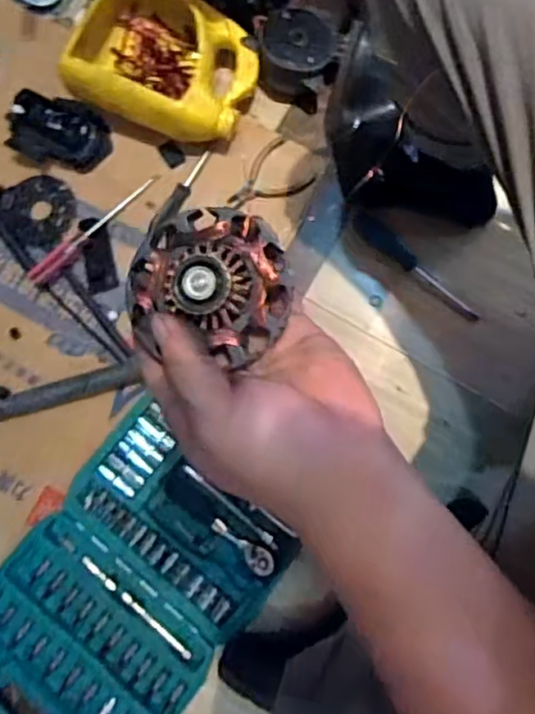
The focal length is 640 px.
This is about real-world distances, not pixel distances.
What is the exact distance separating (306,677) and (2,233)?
0.678 m

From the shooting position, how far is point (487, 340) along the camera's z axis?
2.580ft

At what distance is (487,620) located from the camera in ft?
0.985

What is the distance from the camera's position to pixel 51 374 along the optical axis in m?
0.865

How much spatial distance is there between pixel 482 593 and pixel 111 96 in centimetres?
68.2

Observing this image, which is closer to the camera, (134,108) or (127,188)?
(134,108)

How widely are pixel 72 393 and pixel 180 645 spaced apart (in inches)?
12.11

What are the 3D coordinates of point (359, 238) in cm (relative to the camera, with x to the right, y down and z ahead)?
(11.9, -15.5, 79.9)

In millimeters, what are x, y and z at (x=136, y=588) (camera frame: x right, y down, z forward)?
(-140, 245, 818)

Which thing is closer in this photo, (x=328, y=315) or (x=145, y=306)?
(x=145, y=306)

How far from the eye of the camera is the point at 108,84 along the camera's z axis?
75.0 cm

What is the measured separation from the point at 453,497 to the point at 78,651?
1.502 ft

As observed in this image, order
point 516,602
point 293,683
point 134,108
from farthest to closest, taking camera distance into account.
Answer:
point 134,108 > point 293,683 > point 516,602

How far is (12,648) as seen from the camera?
85.0cm

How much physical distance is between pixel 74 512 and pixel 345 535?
60.5 cm

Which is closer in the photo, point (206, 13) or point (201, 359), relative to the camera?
point (201, 359)

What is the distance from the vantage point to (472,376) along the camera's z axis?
31.08 inches

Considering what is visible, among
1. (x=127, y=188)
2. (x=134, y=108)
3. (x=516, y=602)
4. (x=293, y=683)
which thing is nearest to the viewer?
(x=516, y=602)

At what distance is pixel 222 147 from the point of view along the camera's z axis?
83.8cm

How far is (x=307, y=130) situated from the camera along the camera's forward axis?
0.840 metres

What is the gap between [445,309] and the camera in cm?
79.6

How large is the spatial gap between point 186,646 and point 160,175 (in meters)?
0.556

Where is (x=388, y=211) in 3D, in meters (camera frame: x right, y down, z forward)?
(0.158, -0.190, 0.796)
